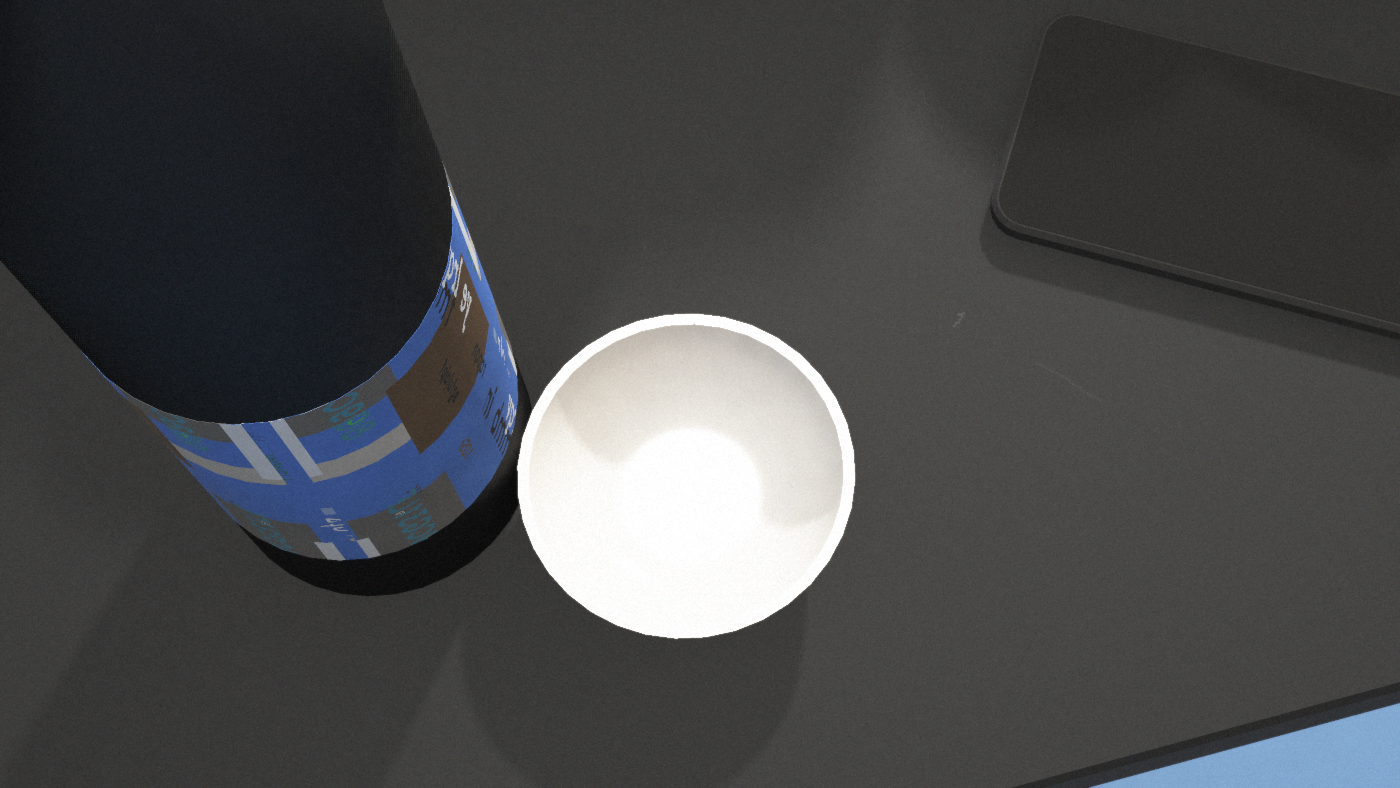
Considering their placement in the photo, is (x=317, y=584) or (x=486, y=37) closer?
(x=317, y=584)

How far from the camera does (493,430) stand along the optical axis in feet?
1.916

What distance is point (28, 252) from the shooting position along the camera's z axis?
41.4cm

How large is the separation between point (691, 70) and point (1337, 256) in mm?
192

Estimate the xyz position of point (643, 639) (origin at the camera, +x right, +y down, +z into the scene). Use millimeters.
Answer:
(-15, 66, 628)

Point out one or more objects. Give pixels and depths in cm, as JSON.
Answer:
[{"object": "bowl", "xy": [686, 476], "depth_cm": 63.8}]

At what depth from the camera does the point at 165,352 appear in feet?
1.464

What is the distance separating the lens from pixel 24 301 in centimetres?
66.8

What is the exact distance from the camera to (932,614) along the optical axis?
0.626 m

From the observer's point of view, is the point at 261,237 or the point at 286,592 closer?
the point at 261,237

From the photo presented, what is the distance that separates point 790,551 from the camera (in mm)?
623

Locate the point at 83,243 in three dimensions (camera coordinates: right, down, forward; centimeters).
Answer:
(-10.8, -2.6, 40.8)

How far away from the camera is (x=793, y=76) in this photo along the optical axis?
0.679 metres

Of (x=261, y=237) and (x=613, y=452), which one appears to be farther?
(x=613, y=452)

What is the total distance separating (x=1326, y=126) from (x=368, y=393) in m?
0.305

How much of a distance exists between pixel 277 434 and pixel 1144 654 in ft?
0.822

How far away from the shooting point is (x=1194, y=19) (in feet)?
2.226

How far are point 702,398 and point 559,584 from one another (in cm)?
7.1
